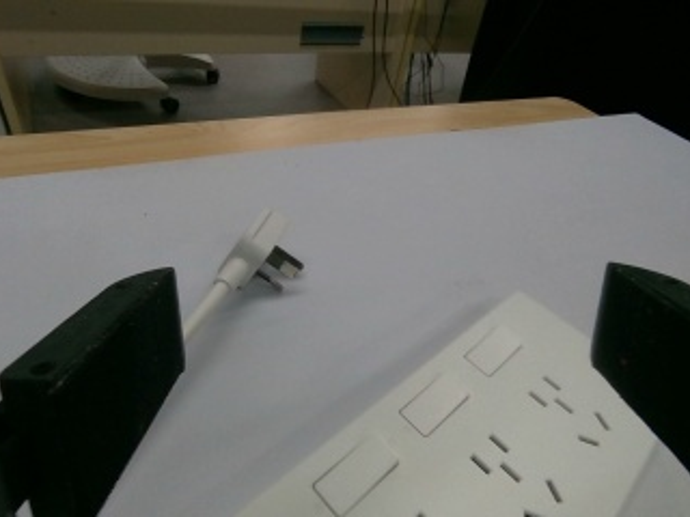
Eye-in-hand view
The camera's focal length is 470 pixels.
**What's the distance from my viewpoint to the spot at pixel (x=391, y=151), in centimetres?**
39.7 centimetres

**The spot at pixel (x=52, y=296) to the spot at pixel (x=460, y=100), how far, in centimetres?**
153.4 centimetres

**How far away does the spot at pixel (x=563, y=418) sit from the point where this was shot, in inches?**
7.5 inches

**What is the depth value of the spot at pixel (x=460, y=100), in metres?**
1.559 metres

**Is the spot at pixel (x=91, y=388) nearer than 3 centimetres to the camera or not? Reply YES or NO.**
NO

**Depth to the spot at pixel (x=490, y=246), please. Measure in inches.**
12.4 inches

